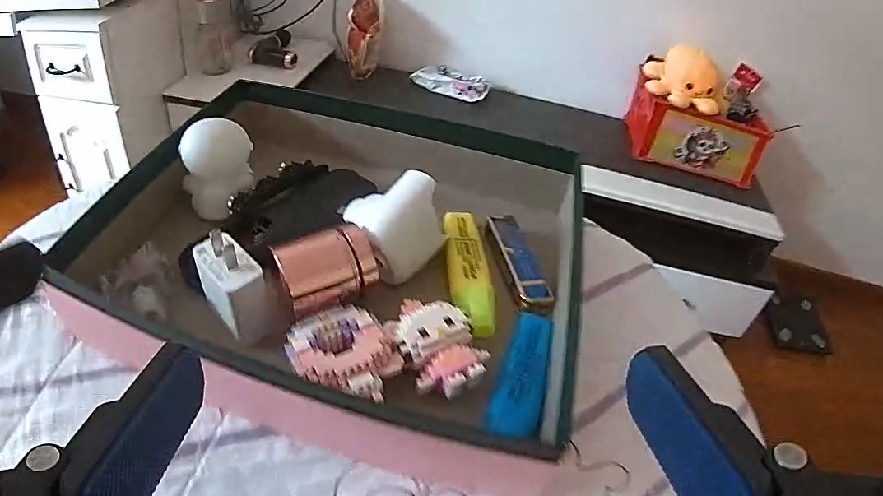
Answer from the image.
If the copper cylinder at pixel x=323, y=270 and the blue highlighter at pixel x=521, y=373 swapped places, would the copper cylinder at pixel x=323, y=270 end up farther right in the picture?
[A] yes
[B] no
[A] yes
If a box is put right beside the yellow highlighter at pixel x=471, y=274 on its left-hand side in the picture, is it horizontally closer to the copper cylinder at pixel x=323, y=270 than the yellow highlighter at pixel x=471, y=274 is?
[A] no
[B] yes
[B] yes
